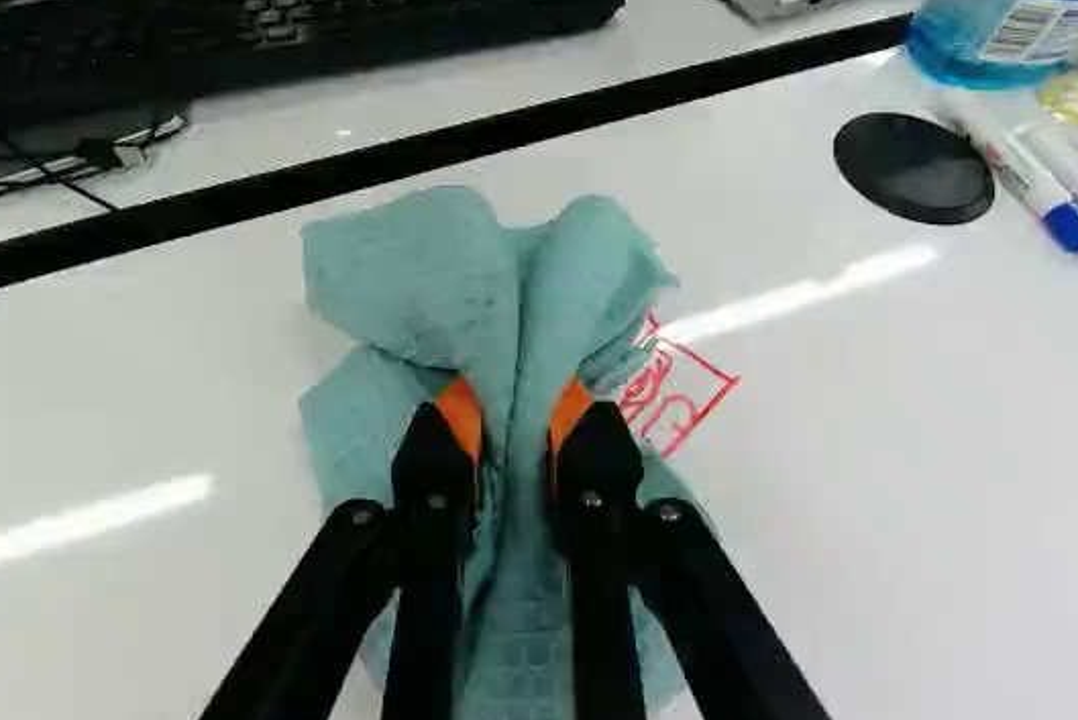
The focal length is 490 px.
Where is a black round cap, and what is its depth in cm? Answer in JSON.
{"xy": [913, 168], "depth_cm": 28.2}
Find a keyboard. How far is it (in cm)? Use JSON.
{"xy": [253, 23], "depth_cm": 29.9}
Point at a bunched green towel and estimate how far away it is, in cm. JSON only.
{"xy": [457, 278], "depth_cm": 18.0}
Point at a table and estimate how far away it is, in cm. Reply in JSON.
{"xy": [90, 390], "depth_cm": 21.8}
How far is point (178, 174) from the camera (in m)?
0.276
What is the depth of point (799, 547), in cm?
18.8
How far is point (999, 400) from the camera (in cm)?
21.6
